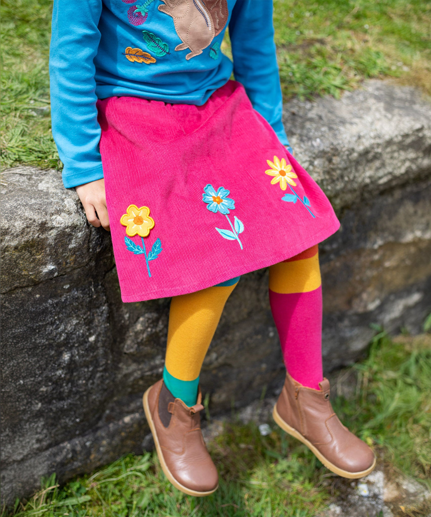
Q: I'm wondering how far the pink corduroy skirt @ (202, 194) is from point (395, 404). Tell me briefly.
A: It's about 66.6 centimetres.
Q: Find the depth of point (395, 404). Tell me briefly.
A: Estimated at 136.1 centimetres.
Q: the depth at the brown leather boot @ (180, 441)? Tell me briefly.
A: That's 103.3 centimetres.
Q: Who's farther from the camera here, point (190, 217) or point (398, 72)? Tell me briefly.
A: The farther one is point (398, 72).
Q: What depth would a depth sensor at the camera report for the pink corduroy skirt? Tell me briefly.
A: Roughly 95.9 centimetres.
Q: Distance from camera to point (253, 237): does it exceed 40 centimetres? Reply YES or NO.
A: YES
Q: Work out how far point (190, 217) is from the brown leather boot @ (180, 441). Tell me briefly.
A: Straight line: 34.2 centimetres.
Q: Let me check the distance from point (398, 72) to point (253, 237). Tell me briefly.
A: They're about 65.7 centimetres apart.
